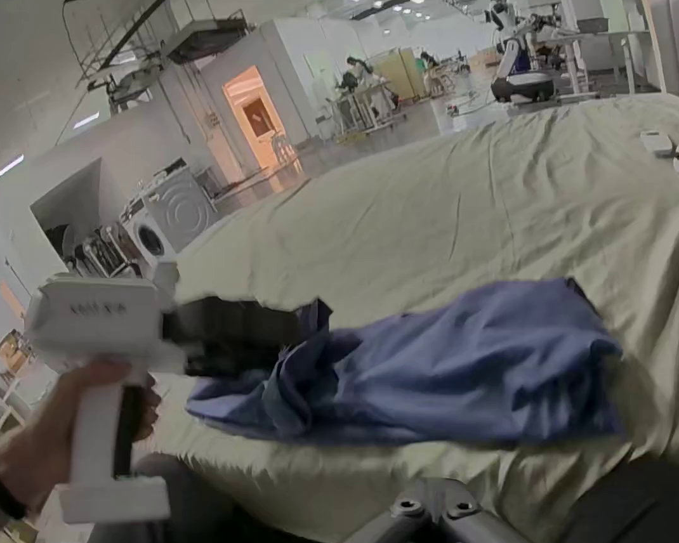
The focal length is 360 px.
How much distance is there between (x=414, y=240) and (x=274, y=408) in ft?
1.084

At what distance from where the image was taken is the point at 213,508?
34.1cm

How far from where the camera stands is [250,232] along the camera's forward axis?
3.503 ft

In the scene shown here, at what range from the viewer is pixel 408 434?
0.246 m

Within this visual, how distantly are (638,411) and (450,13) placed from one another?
7.573m

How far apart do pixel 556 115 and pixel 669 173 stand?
21.93 inches

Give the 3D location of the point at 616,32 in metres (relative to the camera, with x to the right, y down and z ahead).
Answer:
(2.440, -2.558, 2.343)

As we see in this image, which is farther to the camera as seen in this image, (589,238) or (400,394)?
(589,238)

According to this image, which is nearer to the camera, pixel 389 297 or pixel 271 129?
pixel 389 297

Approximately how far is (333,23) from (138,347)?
26.305ft

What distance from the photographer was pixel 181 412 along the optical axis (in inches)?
17.19

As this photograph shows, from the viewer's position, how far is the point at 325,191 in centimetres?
107.1

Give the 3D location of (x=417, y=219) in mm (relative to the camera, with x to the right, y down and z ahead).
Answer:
(127, -89, 587)

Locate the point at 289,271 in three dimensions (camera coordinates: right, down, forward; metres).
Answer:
(-0.089, -0.001, 0.645)

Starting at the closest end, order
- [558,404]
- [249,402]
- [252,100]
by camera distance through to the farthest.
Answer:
[558,404] < [249,402] < [252,100]

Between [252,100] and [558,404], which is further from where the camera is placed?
[252,100]

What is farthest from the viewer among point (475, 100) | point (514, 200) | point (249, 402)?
point (475, 100)

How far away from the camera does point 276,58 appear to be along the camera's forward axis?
21.812ft

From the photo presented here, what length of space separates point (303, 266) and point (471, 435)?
463mm

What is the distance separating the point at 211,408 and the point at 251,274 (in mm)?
387

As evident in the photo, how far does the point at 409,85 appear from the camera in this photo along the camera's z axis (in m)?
6.573

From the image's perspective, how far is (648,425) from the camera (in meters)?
0.155

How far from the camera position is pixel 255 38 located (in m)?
6.548
